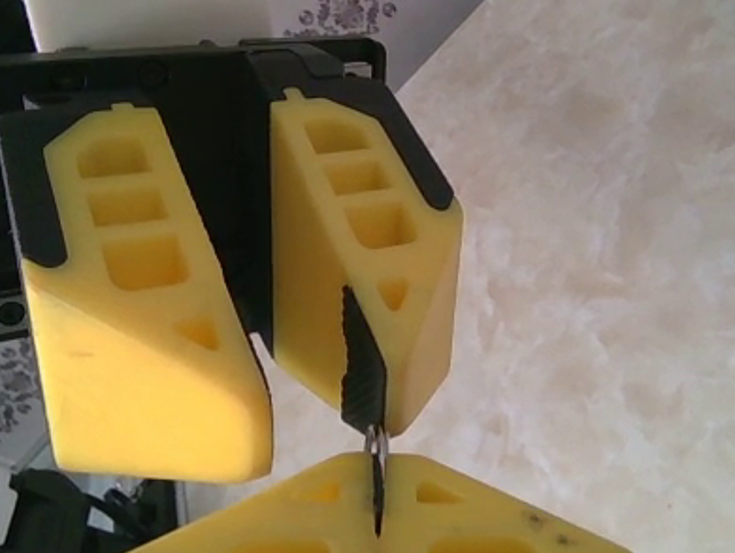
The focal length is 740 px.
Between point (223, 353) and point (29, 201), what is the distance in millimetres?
39

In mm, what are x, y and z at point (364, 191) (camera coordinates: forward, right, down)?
(125, 0, -14)

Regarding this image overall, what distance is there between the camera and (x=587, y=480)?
378 mm

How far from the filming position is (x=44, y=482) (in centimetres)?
52.1

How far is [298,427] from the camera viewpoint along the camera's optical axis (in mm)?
558

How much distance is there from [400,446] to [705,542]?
0.198 meters

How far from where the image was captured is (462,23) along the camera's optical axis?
67.5 centimetres

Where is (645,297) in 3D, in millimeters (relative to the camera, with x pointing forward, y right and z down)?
(402, 151, 11)

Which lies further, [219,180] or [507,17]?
[507,17]

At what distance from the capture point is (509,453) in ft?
1.370

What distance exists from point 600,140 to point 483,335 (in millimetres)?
149

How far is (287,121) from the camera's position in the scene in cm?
13.4

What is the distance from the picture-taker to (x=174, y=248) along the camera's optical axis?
0.110 meters

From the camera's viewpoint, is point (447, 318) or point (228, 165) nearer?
point (447, 318)

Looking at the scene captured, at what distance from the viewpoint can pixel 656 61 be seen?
1.573 feet

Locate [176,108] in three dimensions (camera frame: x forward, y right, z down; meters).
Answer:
(0.149, -0.039, -0.034)

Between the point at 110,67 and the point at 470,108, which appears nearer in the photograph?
the point at 110,67

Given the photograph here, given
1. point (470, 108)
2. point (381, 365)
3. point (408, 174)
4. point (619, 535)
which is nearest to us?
point (381, 365)

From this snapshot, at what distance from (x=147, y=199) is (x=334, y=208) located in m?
0.029

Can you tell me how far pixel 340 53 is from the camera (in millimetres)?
175

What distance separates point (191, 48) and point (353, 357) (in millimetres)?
77

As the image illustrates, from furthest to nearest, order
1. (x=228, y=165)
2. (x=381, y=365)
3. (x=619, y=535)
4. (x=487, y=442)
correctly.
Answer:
(x=487, y=442) → (x=619, y=535) → (x=228, y=165) → (x=381, y=365)

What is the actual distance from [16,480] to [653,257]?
43.1 centimetres
